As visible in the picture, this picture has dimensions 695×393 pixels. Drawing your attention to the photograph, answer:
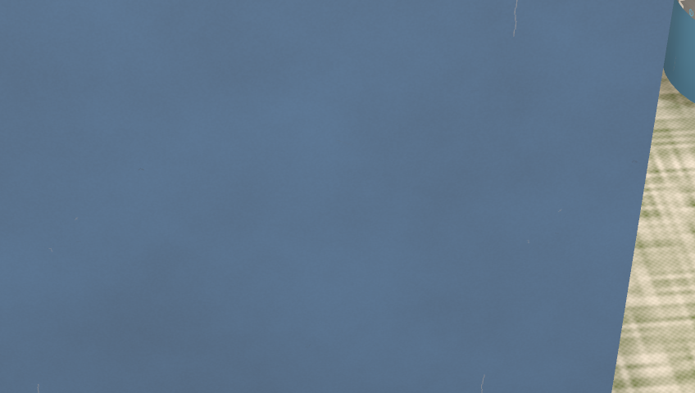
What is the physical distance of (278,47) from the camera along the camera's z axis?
46.1 cm

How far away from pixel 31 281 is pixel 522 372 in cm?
16.4

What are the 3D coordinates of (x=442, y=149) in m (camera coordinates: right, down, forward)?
(0.028, -0.014, 0.486)

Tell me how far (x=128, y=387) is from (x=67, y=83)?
0.402ft

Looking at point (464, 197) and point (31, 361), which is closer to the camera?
point (464, 197)

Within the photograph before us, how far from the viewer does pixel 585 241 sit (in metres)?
0.511

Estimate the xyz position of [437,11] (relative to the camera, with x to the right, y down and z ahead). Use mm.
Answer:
(25, -51, 456)

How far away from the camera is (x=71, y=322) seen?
52.3 cm

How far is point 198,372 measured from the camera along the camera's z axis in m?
0.540

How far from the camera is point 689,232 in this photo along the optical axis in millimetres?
666

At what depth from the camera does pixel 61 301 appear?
0.518 m

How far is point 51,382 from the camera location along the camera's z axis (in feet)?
1.771

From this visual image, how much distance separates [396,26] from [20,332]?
0.164 m

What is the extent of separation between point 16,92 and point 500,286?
16.3cm

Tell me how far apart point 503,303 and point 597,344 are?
0.038 metres

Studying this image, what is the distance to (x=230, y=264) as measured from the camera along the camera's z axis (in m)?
0.511

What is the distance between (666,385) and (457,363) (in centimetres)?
9.8

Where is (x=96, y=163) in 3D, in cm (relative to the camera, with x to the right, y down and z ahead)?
(-7.4, -1.0, 48.4)

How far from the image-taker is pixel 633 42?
1.526ft

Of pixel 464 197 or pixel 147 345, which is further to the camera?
pixel 147 345
